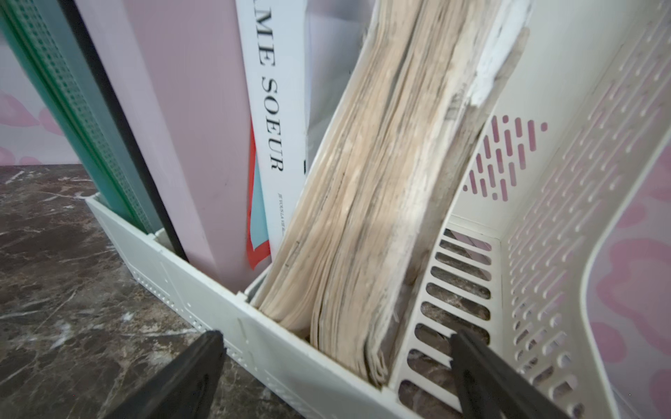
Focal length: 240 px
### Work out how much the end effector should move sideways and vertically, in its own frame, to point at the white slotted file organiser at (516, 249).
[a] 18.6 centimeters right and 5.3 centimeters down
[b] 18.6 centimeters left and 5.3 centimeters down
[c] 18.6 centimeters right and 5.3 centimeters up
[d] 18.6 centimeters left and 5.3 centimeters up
a

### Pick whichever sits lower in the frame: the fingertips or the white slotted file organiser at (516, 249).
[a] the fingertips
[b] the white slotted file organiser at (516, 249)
a

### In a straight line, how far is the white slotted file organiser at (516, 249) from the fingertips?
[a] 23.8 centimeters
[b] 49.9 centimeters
a

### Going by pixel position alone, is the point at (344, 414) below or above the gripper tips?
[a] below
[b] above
a

